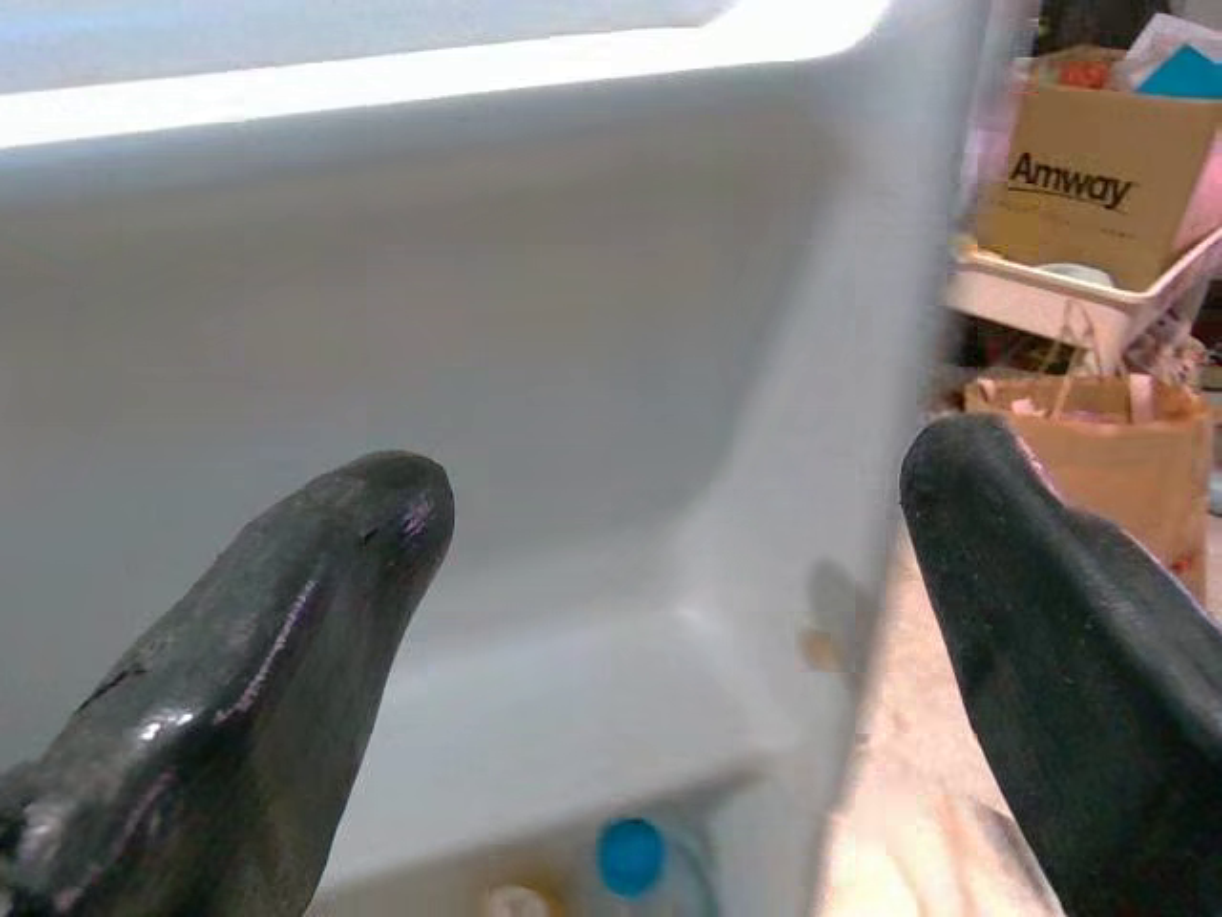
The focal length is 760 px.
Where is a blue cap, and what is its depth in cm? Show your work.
Pixel: (632, 856)
Edge pixels: (596, 858), (665, 858)
Span in pixels = 665 − 596 = 69 px
Physical span ≈ 3.4 cm
Distance = focal length × physical span ÷ span in pixels = 760 × 3.4 ÷ 69 = 37.4 cm
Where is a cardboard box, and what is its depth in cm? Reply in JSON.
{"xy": [1106, 182], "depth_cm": 115.4}
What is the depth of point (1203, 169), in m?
1.06
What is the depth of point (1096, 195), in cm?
117.0
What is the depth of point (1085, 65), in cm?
124.9
